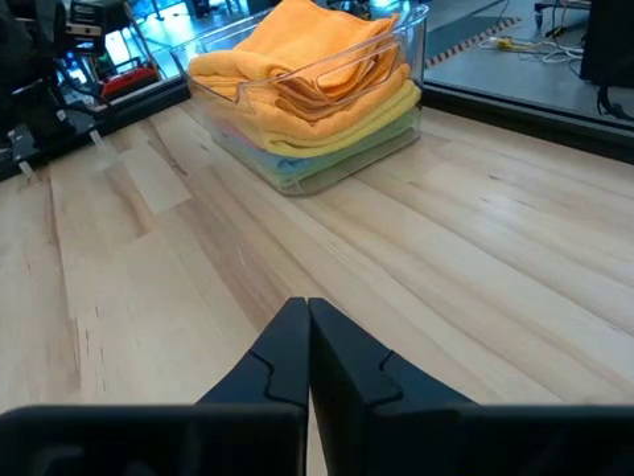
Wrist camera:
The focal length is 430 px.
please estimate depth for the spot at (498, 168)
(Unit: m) about 0.351 m
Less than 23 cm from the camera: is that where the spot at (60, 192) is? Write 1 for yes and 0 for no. 0
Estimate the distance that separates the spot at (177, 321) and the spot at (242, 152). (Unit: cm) about 21.0 cm
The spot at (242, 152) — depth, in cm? about 43.4 cm
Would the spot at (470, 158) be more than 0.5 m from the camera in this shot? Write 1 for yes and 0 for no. 0
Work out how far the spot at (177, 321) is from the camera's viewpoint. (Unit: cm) about 28.3 cm
